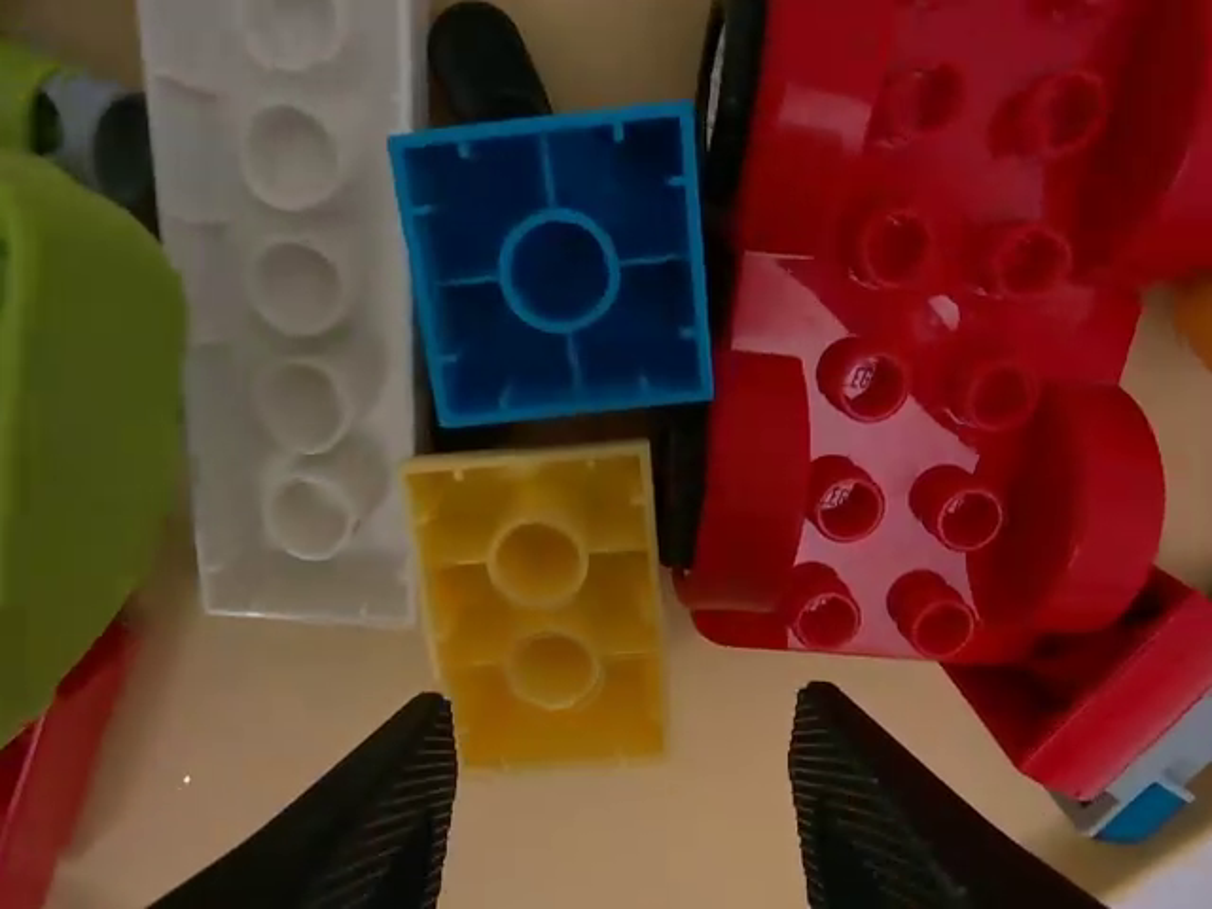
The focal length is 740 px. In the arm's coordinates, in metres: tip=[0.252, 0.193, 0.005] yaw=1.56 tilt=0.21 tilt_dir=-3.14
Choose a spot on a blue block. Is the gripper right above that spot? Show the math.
Blue block: pixel (654, 370)
Where the gripper would land: (625, 698)
Offset right in the image ≈ 0.004 m
Offset up in the image ≈ 0.046 m
Image right, in the arm's axes = (cos(yaw), sin(yaw)) = (cos(1.56), sin(1.56)) = (0.011, 1.000)
Image up, in the arm's axes = (-sin(yaw), cos(yaw)) = (-1.000, 0.011)
Move = offset right × image right + offset up × image up = 0.004 × (0.011, 1.000) + 0.046 × (-1.000, 0.011) = (-0.046, 0.005) m
Target = tip + move = (0.252, 0.193) + (-0.046, 0.005) = (0.206, 0.198) m
Distance to move = √((-0.046)² + 0.005²) = 0.046 m
Lined up (within 0.02 m)? 0.046 ≥ 0.02, so no
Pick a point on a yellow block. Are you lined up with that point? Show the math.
Yellow block: pixel (553, 610)
Where the gripper would land: (625, 698)
Offset right in the image ≈ -0.009 m
Offset up in the image ≈ 0.014 m
Image right, in the arm's axes = (cos(yaw), sin(yaw)) = (cos(1.56), sin(1.56)) = (0.011, 1.000)
Image up, in the arm's axes = (-sin(yaw), cos(yaw)) = (-1.000, 0.011)
Move = offset right × image right + offset up × image up = -0.009 × (0.011, 1.000) + 0.014 × (-1.000, 0.011) = (-0.014, -0.009) m
Target = tip + move = (0.252, 0.193) + (-0.014, -0.009) = (0.238, 0.184) m
Distance to move = √((-0.014)² + (-0.009)²) = 0.017 m
Lined up (within 0.02 m)? 0.017 < 0.02, so yes
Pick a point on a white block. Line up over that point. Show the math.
White block: pixel (247, 567)
Where the gripper would land: (625, 698)
Offset right in the image ≈ -0.057 m
Offset up in the image ≈ 0.014 m
Image right, in the arm's axes = (cos(yaw), sin(yaw)) = (cos(1.56), sin(1.56)) = (0.011, 1.000)
Image up, in the arm's axes = (-sin(yaw), cos(yaw)) = (-1.000, 0.011)
Move = offset right × image right + offset up × image up = -0.057 × (0.011, 1.000) + 0.014 × (-1.000, 0.011) = (-0.015, -0.057) m
Target = tip + move = (0.252, 0.193) + (-0.015, -0.057) = (0.237, 0.136) m
Distance to move = √((-0.015)² + (-0.057)²) = 0.059 m
Lined up to begin with (within 0.02 m)? 0.059 ≥ 0.02, so no
